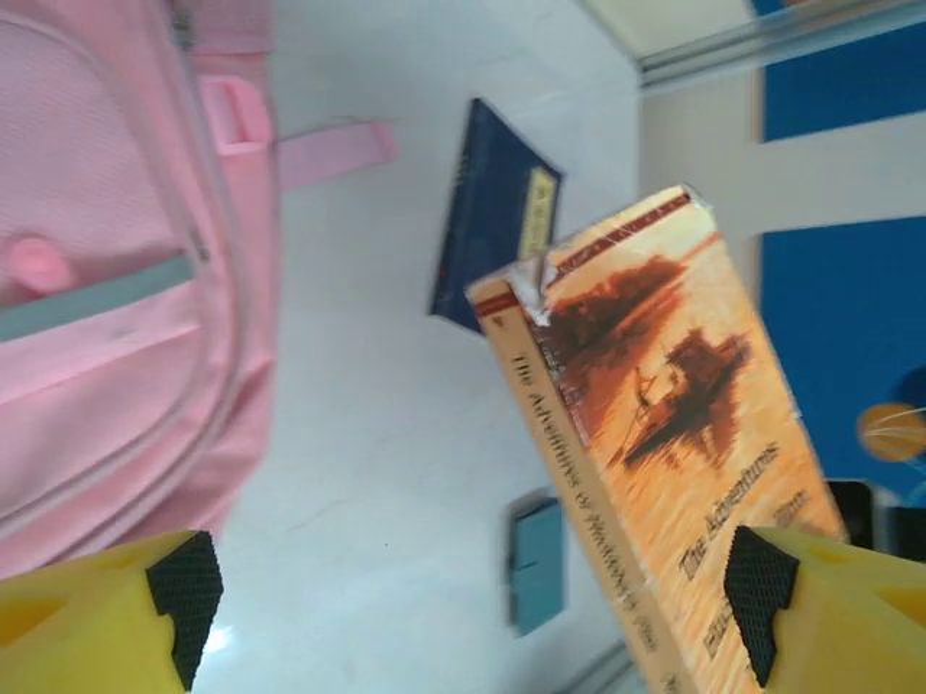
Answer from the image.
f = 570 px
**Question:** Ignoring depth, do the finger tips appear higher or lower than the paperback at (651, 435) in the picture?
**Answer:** lower

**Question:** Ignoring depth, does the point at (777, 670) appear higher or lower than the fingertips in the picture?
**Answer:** lower

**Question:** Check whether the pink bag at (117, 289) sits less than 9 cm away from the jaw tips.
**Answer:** no

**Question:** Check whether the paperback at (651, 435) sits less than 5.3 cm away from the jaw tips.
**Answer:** no

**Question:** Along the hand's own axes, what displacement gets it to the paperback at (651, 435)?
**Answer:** 5.5 cm to the right, 2.8 cm down, 7.6 cm forward

